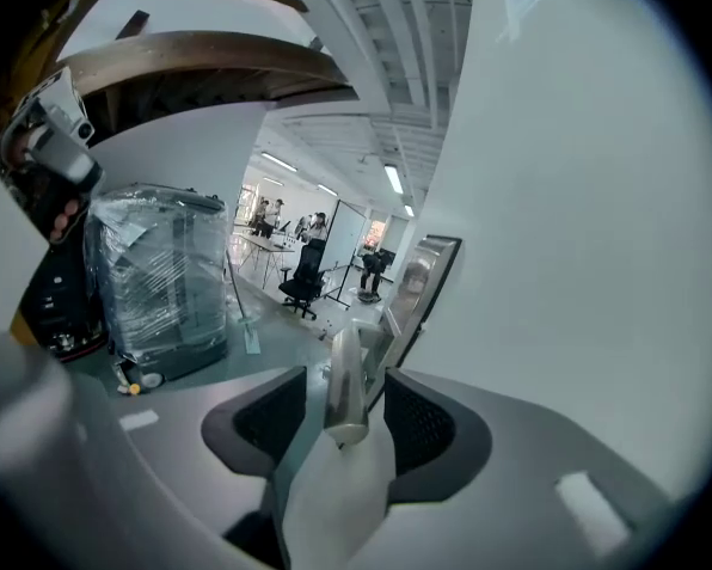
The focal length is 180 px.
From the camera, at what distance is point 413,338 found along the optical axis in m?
0.170

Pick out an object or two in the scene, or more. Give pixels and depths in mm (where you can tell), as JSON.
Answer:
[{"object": "metal lock plate", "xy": [429, 280], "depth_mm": 162}, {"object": "door handle", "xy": [347, 381]}]

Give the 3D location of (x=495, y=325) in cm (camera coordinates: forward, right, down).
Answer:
(8.7, 7.8, 2.3)

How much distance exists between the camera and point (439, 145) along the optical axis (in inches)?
69.53

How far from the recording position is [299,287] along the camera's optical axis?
2606 mm

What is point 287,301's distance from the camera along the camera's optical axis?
8.874ft

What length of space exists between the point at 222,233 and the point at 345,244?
185.9 centimetres

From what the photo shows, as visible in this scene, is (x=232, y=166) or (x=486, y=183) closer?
(x=486, y=183)

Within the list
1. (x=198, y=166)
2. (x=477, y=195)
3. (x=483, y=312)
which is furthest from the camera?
(x=198, y=166)

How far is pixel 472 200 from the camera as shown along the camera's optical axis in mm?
136

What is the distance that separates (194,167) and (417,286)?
2450mm

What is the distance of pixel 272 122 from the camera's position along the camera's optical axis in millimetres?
2029

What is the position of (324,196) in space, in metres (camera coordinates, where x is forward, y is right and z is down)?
(3.978, -0.737, -2.101)

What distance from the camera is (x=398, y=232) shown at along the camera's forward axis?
4514 mm

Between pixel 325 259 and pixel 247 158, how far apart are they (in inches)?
67.80

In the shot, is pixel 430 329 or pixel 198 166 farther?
pixel 198 166

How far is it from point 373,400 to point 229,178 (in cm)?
265.7

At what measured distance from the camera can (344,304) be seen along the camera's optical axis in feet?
11.615
